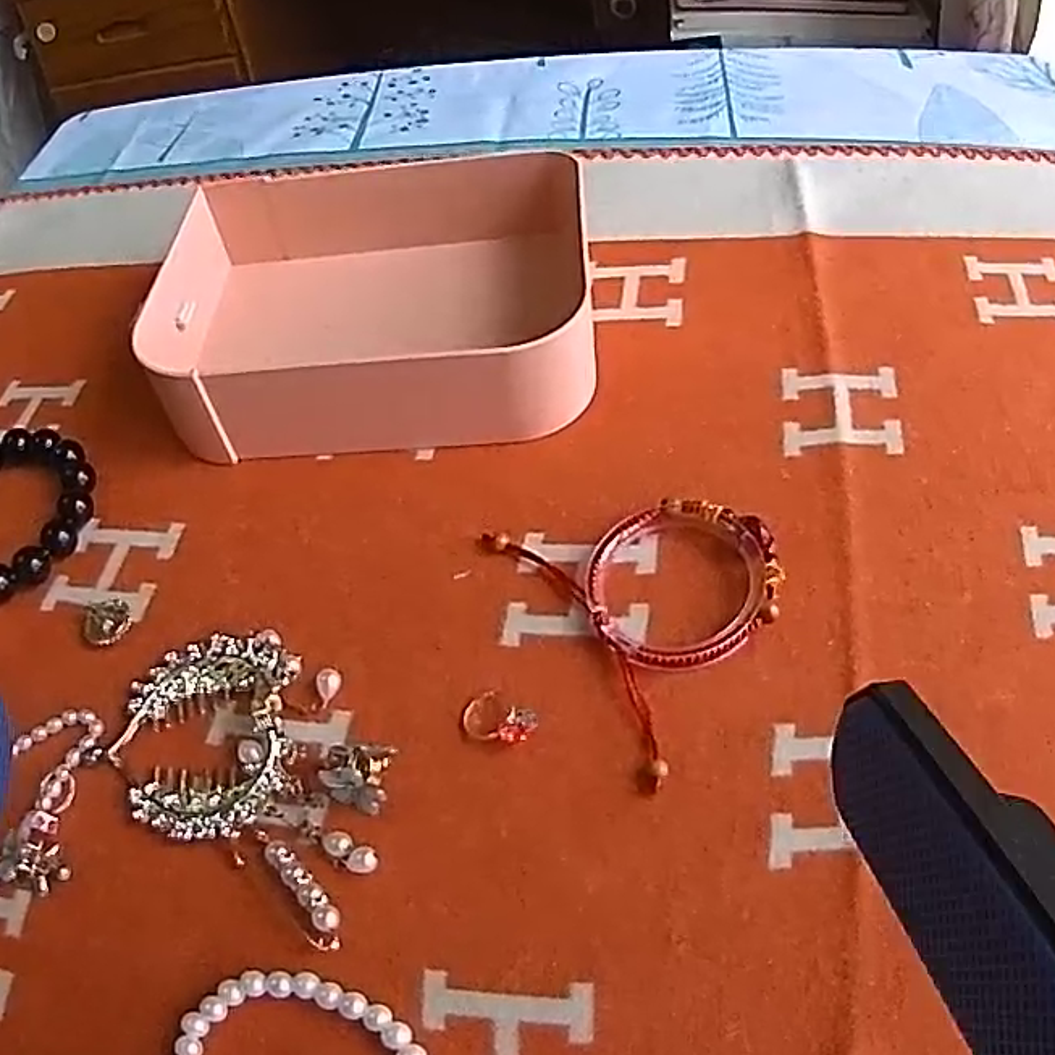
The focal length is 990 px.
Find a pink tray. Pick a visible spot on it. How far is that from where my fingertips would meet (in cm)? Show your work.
Where the fingertips would meet: at (429, 691), depth ≈ 12.9 cm
Pink tray: at (356, 309), depth ≈ 44.0 cm
Forward = object depth - fingertip depth = 44.0 - 12.9 = 31.1 cm
Right of the fingertips ≈ -3.0 cm
Down from the fingertips ≈ -8.5 cm
Distance = √(forward² + right² + down²) = √(31.1² + (-3.0)² + (-8.5)²) = 32.4 cm
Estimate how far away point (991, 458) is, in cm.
31.6
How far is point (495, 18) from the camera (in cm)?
151.6
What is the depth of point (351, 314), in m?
0.436
